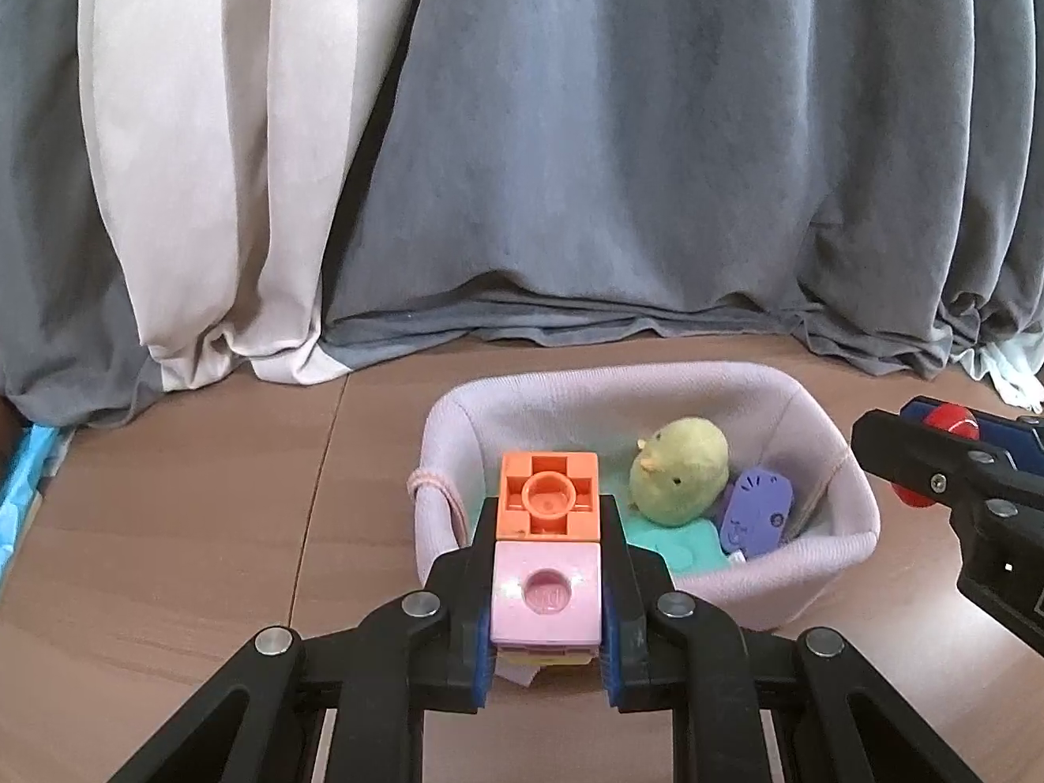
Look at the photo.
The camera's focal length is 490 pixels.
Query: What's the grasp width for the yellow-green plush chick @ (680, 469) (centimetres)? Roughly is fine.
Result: 6
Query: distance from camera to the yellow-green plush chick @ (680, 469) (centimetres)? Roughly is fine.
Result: 25
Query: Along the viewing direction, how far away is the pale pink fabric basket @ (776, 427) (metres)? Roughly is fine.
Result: 0.28
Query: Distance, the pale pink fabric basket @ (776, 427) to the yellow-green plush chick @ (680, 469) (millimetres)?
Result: 82
